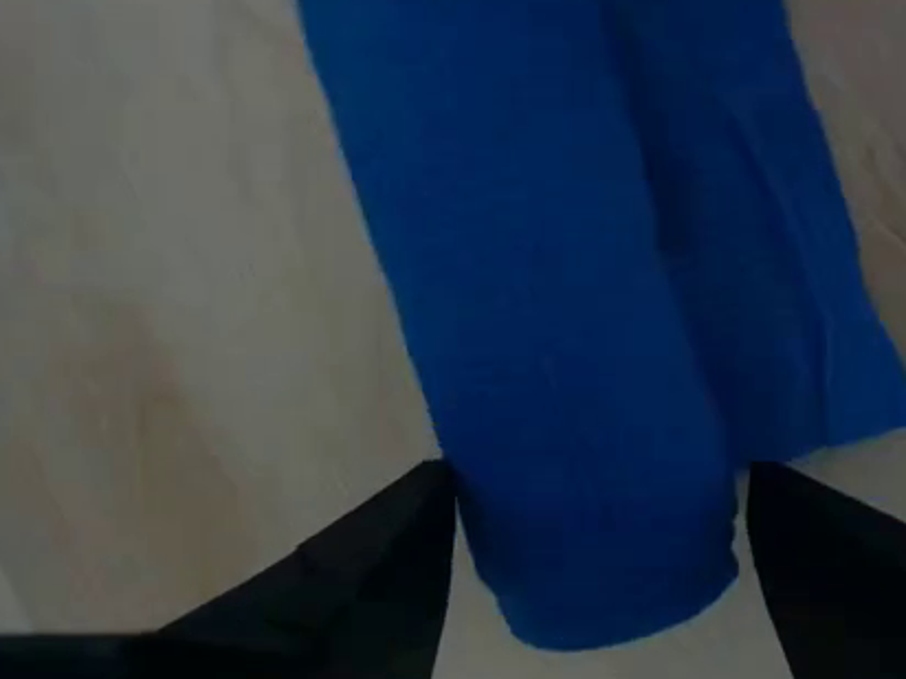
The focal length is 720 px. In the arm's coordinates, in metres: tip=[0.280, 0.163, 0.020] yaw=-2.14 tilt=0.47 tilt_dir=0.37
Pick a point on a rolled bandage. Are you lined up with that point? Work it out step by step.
Rolled bandage: at (592, 563)
Spot straight below the gripper: (603, 489)
Error right in the image: about 0.003 m
Error up in the image: about -0.006 m
Image right, in the arm's axes = (cos(yaw), sin(yaw)) = (cos(-2.14), sin(-2.14)) = (-0.539, -0.842)
Image up, in the arm's axes = (-sin(yaw), cos(yaw)) = (0.842, -0.539)
Move = error right * image right + error up * image up = 0.003 * (-0.539, -0.842) + (-0.006) * (0.842, -0.539) = (-0.007, 0.001) m
Goal = tip + move = (0.280, 0.163) + (-0.007, 0.001) = (0.273, 0.164) m
Length of the move = sqrt((-0.007)^2 + 0.001^2) = 0.007 m
Lined up (within 0.02 m)? 0.007 < 0.02, so yes
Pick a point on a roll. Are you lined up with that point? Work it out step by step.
Roll: at (581, 365)
Spot straight below the gripper: (603, 489)
Error right in the image: about 0.002 m
Error up in the image: about 0.020 m
Image right, in the arm's axes = (cos(yaw), sin(yaw)) = (cos(-2.14), sin(-2.14)) = (-0.539, -0.842)
Image up, in the arm's axes = (-sin(yaw), cos(yaw)) = (0.842, -0.539)
Move = error right * image right + error up * image up = 0.002 * (-0.539, -0.842) + 0.020 * (0.842, -0.539) = (0.016, -0.012) m
Goal = tip + move = (0.280, 0.163) + (0.016, -0.012) = (0.296, 0.151) m
Length of the move = sqrt(0.016^2 + (-0.012)^2) = 0.02000 m
Lined up (within 0.02 m)? 0.02000 >= 0.02, so no
